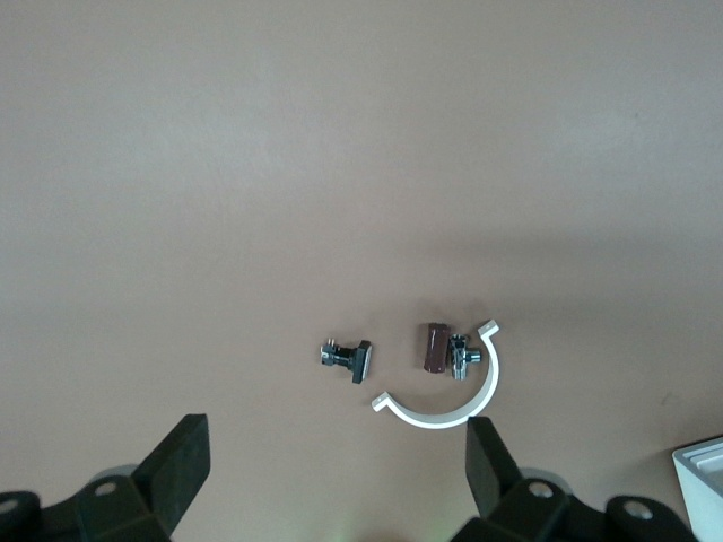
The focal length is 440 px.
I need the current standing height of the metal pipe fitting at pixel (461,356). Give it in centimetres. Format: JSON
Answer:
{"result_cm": 1.9}
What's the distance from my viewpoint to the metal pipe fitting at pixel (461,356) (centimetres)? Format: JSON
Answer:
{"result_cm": 57.2}
